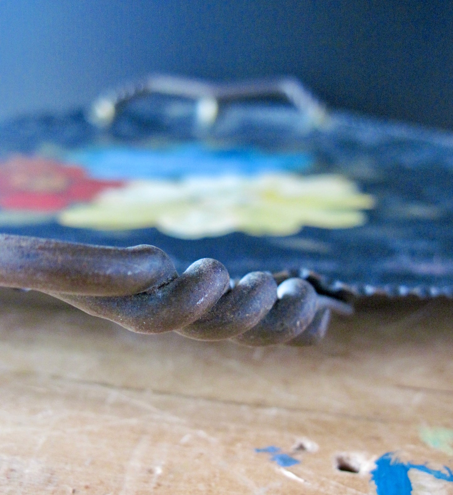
Which of pixel (276, 55) and pixel (26, 136) is at the greater distance from the camera?
A. pixel (276, 55)
B. pixel (26, 136)
A
Is the metal handle loop at (206, 96) at less than 200mm from the camera?
A. Yes
B. No
B
Give me the range from the camera to pixel (407, 328).
A. 473mm
B. 229mm
C. 111mm
B
What is the depth value of pixel (126, 266)?
A. 104mm
B. 154mm
B
how far is it pixel (126, 266) to the metal handle loop at (206, 96)
A. 135mm
B. 608mm
C. 287mm
C
I want to know how far pixel (276, 55) is from pixel (407, 328).
A. 442mm
B. 263mm
C. 157mm
D. 93mm
B
